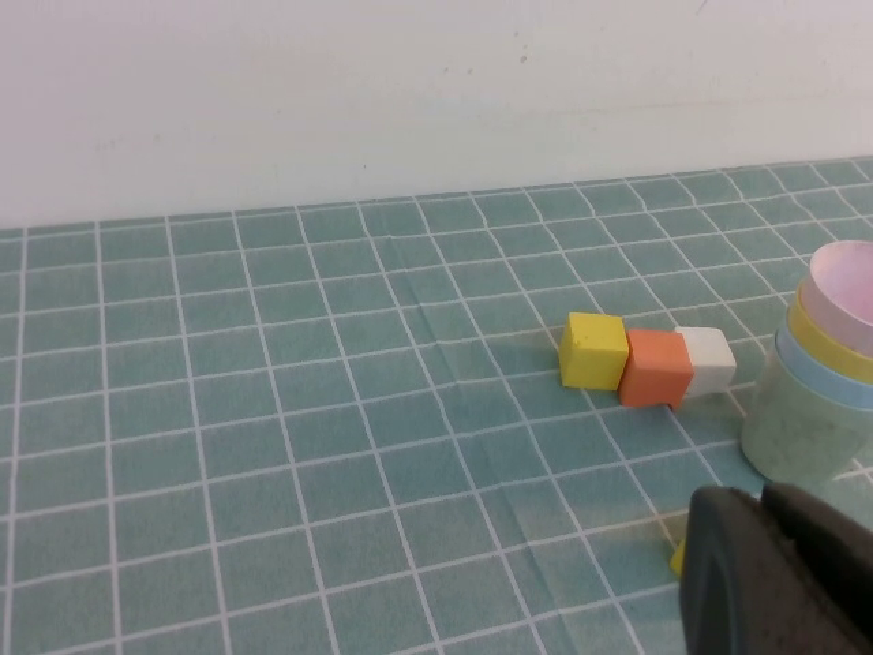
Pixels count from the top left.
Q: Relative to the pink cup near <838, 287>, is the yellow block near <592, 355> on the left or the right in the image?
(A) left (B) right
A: (A) left
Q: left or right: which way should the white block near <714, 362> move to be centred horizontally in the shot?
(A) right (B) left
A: (B) left
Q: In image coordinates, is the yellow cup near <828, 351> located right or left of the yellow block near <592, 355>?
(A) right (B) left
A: (A) right
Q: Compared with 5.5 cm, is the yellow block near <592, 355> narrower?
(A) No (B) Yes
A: (B) Yes
